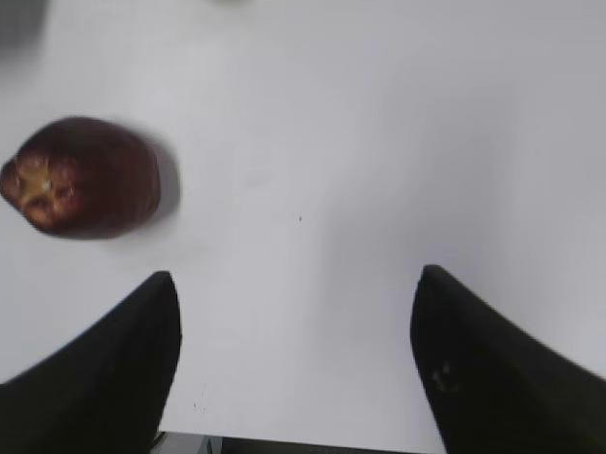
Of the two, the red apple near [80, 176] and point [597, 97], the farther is point [597, 97].
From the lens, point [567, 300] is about 0.32 meters away.
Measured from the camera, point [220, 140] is 0.31 meters away.
